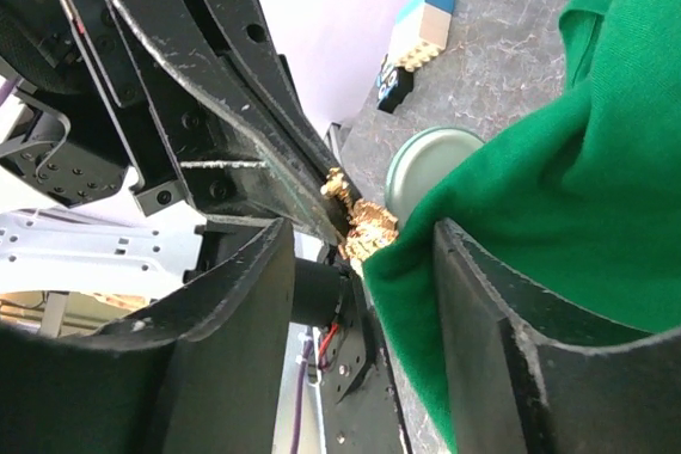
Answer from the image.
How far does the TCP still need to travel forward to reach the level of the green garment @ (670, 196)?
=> 7 millimetres
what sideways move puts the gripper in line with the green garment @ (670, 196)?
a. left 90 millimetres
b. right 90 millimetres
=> b
